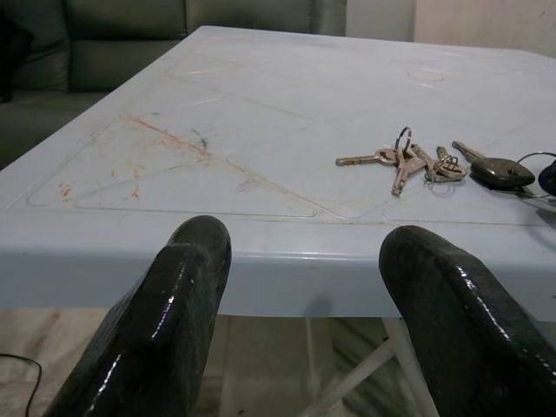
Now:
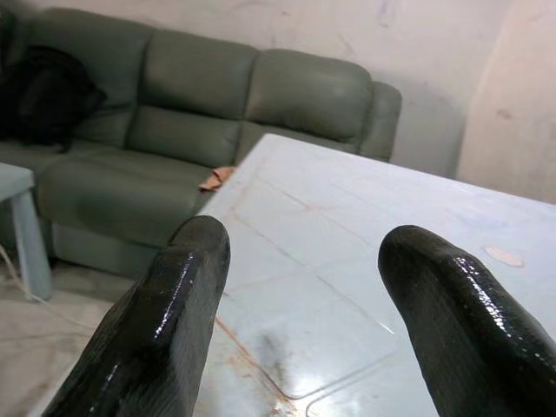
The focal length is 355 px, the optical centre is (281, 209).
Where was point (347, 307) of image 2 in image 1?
[270, 109]
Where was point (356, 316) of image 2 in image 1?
[278, 113]
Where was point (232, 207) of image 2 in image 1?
[165, 70]
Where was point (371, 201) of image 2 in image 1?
[305, 57]
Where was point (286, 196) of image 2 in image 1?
[219, 61]
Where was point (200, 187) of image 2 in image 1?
hidden
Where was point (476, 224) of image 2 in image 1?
[408, 62]
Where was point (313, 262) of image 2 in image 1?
[242, 91]
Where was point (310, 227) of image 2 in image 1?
[242, 74]
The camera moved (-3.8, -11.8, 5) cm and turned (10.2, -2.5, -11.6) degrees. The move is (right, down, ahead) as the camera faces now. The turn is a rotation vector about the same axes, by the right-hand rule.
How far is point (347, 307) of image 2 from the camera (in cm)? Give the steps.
Match in image 1: (270, 109)
Lens distortion: small
With the camera's turn undone = (270, 109) rotated by (-10.2, 2.5, 11.6) degrees = (299, 176)
Disparity in y = 176 − 307 = -131 px
Pixels from centre = 176 − 209 = -33 px
Depth = (focal length × move down − pixels from centre × move ahead) / disparity = (355 × (-11.8) − (-33) × 5) / (-131) = (-4189 − (-165)) / (-131) = -4024 / (-131) = 30.7 cm
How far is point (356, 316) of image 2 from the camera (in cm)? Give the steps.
Match in image 1: (278, 113)
Lens distortion: small
With the camera's turn undone = (278, 113) rotated by (-10.2, 2.5, 11.6) degrees = (306, 181)
Disparity in y = 181 − 316 = -135 px
Pixels from centre = 181 − 209 = -28 px
Depth = (focal length × move down − pixels from centre × move ahead) / disparity = (355 × (-11.8) − (-28) × 5) / (-135) = (-4189 − (-140)) / (-135) = -4049 / (-135) = 30.0 cm
